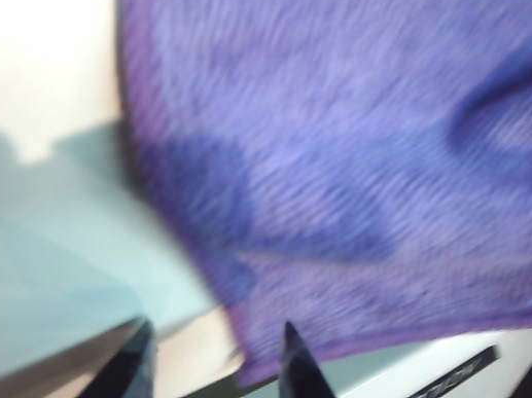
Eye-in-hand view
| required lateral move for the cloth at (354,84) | right |
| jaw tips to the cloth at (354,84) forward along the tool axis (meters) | 0.03 |
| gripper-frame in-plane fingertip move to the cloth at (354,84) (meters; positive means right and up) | (0.03, 0.04) |
